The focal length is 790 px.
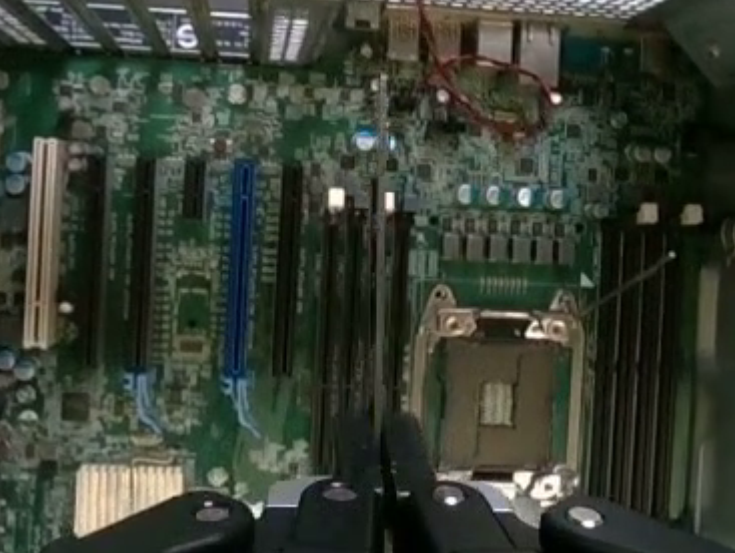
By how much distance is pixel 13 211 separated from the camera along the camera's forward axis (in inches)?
12.58

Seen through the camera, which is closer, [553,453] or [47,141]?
[47,141]

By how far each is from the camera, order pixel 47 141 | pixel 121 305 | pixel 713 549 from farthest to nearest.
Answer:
pixel 121 305, pixel 47 141, pixel 713 549

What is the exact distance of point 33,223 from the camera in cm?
31.1

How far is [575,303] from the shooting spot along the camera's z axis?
1.190 ft

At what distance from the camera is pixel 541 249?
1.156 feet

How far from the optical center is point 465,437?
0.358 m

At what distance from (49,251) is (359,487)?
23.6cm

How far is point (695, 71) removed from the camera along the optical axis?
1.196 ft

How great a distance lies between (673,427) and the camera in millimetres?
373

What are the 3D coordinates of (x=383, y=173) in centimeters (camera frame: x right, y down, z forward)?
(0.7, -4.5, 33.9)

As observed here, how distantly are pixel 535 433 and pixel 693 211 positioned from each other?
11.9 cm

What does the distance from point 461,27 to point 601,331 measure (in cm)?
15.0

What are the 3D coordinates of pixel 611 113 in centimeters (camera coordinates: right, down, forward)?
(11.0, -7.4, 35.9)

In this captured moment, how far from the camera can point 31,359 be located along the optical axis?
12.82 inches

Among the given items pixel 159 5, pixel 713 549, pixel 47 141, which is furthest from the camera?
pixel 47 141

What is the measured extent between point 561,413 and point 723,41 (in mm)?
172

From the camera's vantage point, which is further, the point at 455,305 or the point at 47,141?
the point at 455,305

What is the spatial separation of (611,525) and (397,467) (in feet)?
0.114

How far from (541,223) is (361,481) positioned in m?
0.254

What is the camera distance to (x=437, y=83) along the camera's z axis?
13.58 inches

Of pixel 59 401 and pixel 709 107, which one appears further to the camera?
pixel 709 107

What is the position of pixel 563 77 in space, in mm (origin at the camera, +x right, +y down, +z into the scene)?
(88, -90, 354)
